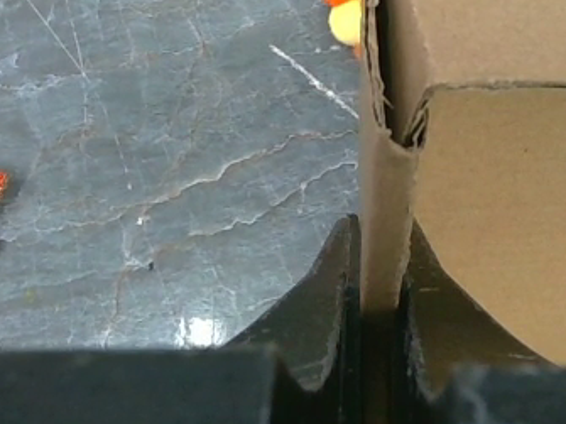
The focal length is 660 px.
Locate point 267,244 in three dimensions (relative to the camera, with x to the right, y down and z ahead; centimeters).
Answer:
(-0.5, 1.2, 26.1)

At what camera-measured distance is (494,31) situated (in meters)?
0.088

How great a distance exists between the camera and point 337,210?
0.261m

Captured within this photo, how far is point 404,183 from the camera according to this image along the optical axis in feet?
0.292

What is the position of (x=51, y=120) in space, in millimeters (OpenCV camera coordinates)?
(-90, -37, 275)

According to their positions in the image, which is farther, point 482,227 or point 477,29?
point 482,227

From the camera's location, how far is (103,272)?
0.867 feet

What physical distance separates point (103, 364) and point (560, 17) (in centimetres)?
8.2

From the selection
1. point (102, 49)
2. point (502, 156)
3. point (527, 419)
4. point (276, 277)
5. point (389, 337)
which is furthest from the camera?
point (102, 49)

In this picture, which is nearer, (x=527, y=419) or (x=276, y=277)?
(x=527, y=419)

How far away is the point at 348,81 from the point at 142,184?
9.1 centimetres

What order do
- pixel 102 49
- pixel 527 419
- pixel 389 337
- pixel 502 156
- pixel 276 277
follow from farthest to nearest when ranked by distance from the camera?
pixel 102 49
pixel 276 277
pixel 502 156
pixel 389 337
pixel 527 419

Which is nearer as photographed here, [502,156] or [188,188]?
[502,156]

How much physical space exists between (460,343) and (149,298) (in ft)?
0.640

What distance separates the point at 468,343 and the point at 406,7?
0.166 ft

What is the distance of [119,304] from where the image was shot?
262mm

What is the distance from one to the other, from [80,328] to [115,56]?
0.107 metres

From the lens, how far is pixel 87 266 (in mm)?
265

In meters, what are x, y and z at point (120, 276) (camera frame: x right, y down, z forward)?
(-0.059, 0.023, 0.263)

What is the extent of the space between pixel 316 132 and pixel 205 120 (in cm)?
4.5

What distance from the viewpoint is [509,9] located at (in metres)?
0.093

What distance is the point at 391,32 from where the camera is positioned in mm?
105

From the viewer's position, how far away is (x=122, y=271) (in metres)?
0.264
